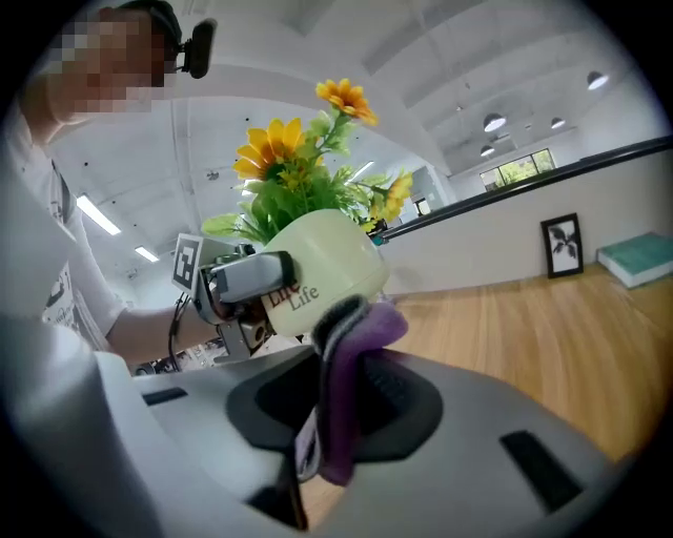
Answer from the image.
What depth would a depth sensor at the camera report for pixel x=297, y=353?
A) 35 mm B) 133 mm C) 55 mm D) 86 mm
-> D) 86 mm
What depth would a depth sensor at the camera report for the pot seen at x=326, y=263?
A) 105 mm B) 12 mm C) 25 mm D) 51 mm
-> A) 105 mm
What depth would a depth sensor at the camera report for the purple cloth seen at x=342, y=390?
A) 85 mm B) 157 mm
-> A) 85 mm
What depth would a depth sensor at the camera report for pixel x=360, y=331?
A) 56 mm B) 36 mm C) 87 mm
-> C) 87 mm
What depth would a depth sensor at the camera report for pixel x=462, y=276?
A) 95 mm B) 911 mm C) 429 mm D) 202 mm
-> C) 429 mm
